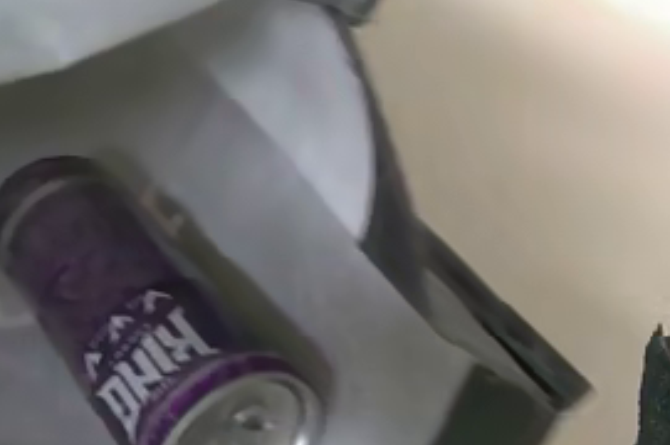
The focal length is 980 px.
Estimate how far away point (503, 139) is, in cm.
39.9
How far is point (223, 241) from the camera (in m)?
0.336
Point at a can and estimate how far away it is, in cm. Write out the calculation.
Location: (213, 419)
Edge pixels: (85, 390), (202, 280)
Size in the image = √((202 − 85)² + (390 − 280)²) = 161 px
Actual size ≈ 4.9 cm
Distance = focal length × actual size / size in the image = 980 × 4.9 / 161 = 29.8 cm
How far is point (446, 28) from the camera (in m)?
0.439
